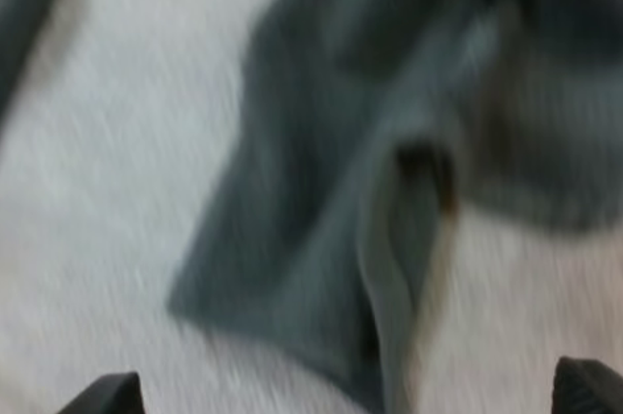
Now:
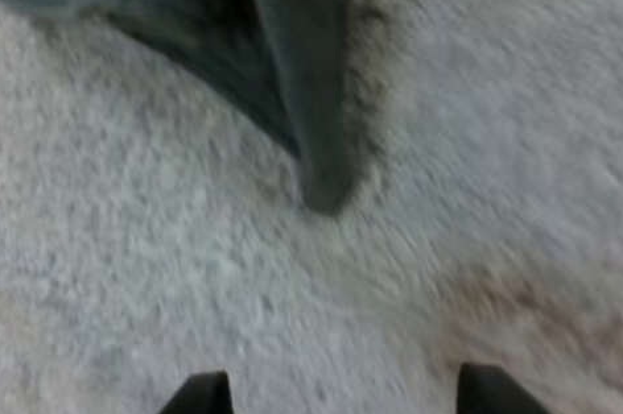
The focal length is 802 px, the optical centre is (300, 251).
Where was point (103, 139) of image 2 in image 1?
[238, 397]
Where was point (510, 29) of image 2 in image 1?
[471, 363]
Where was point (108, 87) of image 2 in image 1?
[245, 367]
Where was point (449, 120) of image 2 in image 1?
[445, 400]
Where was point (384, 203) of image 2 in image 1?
out of view
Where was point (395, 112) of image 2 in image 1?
[418, 394]
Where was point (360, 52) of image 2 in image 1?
[399, 364]
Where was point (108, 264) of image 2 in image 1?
out of view
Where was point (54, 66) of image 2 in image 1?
[206, 352]
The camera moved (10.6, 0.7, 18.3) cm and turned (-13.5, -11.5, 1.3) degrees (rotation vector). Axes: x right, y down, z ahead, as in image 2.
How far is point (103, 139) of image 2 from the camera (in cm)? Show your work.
Same point in image 1: (238, 397)
Lens distortion: small
Corrected for the turn = (238, 397) rotated by (13.5, 11.5, -1.3) degrees = (401, 206)
Shift in x = 401 − 103 = 298 px
Pixels from centre = 401 − 300 = 101 px
Depth = (focal length × move right − pixels from centre × move ahead) ÷ shift = (802 × 10.6 − 101 × 18.3) ÷ 298 = (8501.2 − 1848.3) ÷ 298 = 6652.9 ÷ 298 = 22.3 cm
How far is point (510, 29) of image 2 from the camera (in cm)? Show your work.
Same point in image 1: (471, 363)
Lens distortion: small
Corrected for the turn = (471, 363) rotated by (13.5, 11.5, -1.3) degrees = (649, 167)
Shift in x = 649 − 510 = 139 px
Pixels from centre = 649 − 300 = 349 px
Depth = (focal length × move right − pixels from centre × move ahead) ÷ shift = (802 × 10.6 − 349 × 18.3) ÷ 139 = (8501.2 − 6386.7) ÷ 139 = 2114.5 ÷ 139 = 15.2 cm
